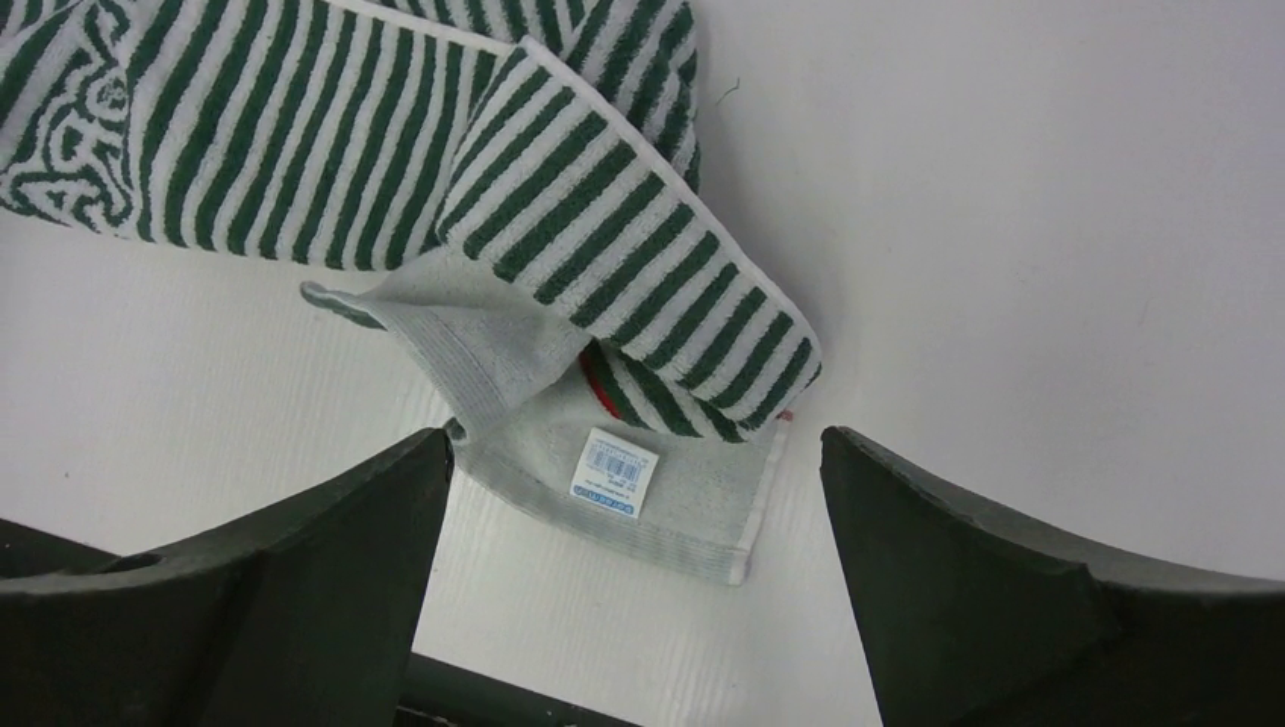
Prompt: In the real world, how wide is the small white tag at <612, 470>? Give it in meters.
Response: 0.034

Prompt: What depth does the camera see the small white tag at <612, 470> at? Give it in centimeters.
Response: 31.6

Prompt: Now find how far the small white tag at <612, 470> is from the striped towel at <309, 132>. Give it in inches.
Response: 8.7

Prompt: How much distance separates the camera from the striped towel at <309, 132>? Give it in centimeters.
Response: 31.7

